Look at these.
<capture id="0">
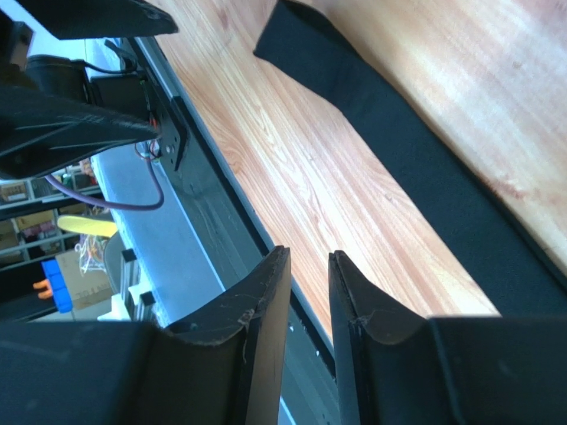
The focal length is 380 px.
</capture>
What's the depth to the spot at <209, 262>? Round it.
0.50 m.
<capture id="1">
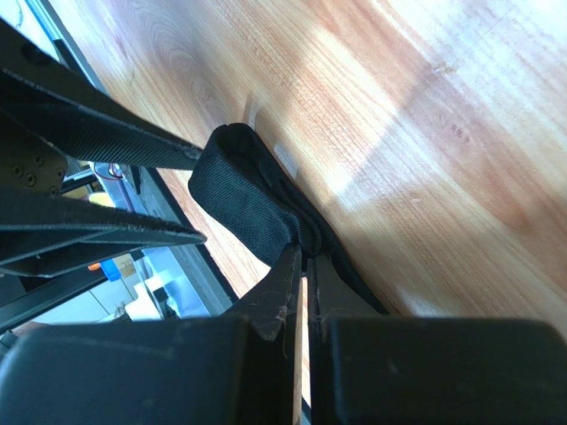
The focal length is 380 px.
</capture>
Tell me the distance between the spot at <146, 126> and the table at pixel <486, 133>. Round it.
0.14 m.
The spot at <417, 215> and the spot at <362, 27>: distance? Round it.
0.05 m.
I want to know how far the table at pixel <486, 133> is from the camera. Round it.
0.07 m.
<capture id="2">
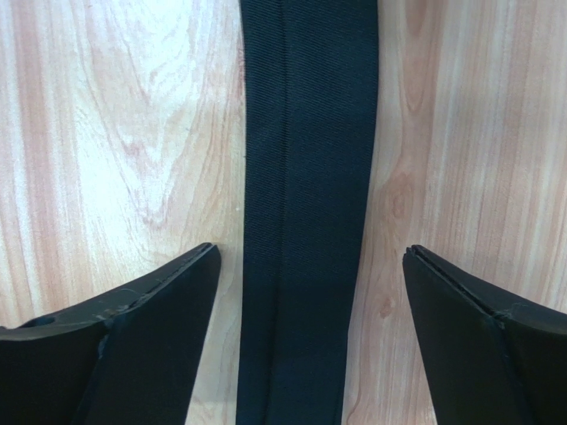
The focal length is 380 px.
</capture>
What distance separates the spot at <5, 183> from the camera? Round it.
0.15 m.
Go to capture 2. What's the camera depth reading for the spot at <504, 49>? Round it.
0.14 m.
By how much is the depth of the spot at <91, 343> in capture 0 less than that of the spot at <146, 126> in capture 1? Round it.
0.13 m.
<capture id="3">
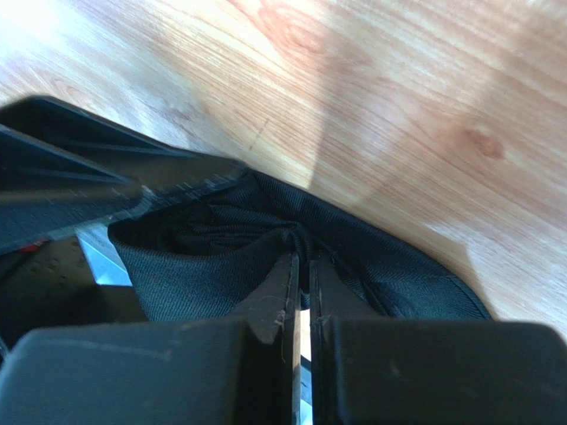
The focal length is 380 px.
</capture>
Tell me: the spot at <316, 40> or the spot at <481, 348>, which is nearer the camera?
The spot at <481, 348>.
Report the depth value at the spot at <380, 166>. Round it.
0.10 m.
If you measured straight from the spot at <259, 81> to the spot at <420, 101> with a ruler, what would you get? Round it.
0.05 m.
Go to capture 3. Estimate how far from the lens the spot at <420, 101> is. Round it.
0.08 m.
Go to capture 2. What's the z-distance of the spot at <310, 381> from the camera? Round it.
0.17 m.
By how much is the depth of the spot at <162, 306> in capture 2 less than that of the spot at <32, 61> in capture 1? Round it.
0.04 m.
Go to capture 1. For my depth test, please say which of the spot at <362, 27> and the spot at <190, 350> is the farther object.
The spot at <362, 27>.
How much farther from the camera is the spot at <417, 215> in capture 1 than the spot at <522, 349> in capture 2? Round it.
0.03 m.
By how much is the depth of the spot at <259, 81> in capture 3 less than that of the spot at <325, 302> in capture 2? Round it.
0.05 m.
